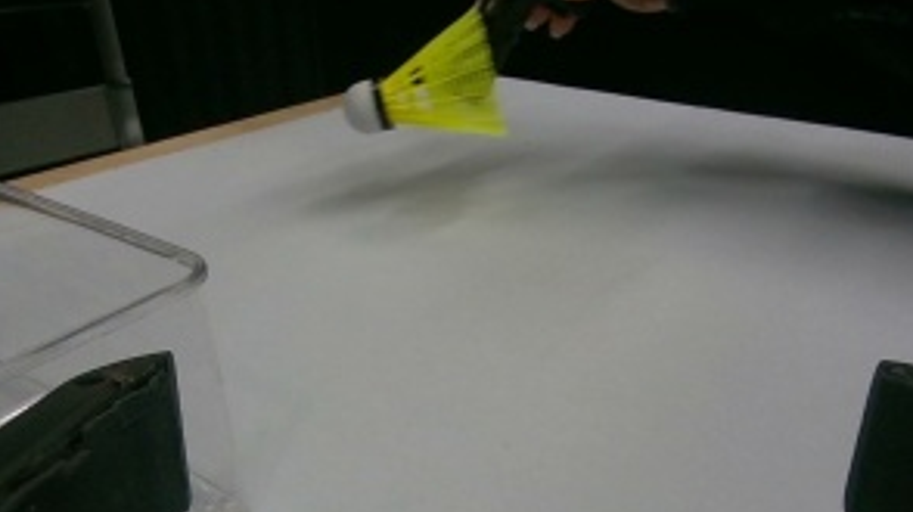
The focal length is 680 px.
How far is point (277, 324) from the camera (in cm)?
28.1
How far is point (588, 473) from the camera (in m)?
0.21
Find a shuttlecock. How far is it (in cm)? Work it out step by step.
Location: (430, 88)
Edges: (347, 97), (494, 71)
Apparent size = sqrt((494 - 347)^2 + (97 - 71)^2) = 149 px
Real size: about 7.8 cm
Depth = focal length * real size / apparent size = 680 * 7.8 / 149 = 35.6 cm
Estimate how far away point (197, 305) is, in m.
0.14
